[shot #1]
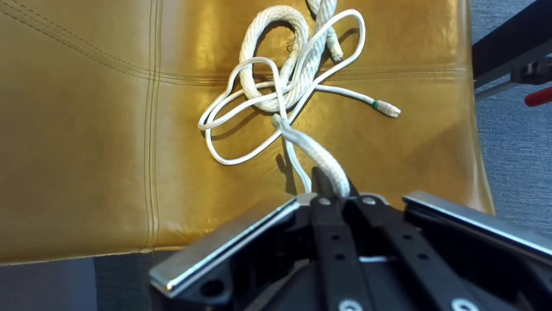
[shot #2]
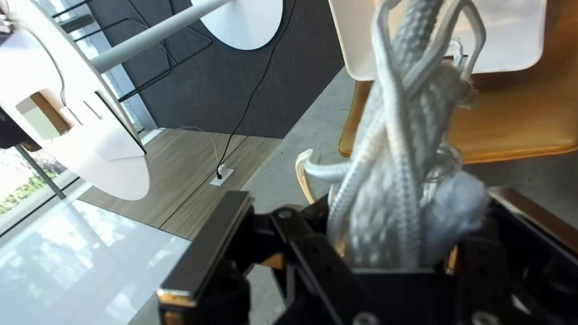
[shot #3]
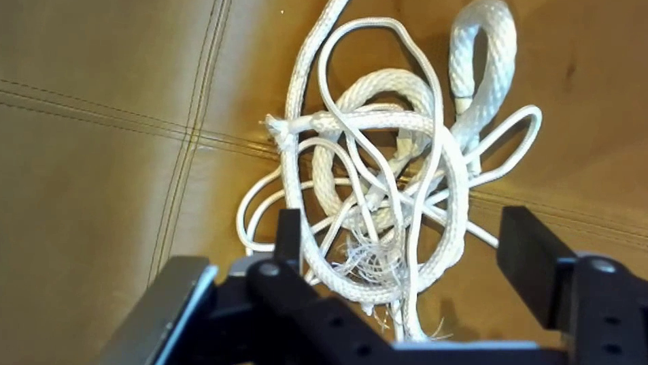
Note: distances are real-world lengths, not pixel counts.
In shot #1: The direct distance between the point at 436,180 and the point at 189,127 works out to 308mm.
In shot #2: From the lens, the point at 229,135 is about 2360mm away.
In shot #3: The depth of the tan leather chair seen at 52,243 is 318mm.
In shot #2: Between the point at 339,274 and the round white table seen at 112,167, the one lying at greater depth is the round white table seen at 112,167.
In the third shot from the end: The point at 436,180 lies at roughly 380mm from the camera.
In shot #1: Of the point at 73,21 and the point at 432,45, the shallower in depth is the point at 73,21.
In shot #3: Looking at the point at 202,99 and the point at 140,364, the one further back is the point at 202,99.
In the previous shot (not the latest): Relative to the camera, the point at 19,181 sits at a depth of 2407mm.
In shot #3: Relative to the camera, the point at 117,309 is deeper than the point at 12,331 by 77mm.
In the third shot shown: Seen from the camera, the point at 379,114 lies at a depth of 388mm.
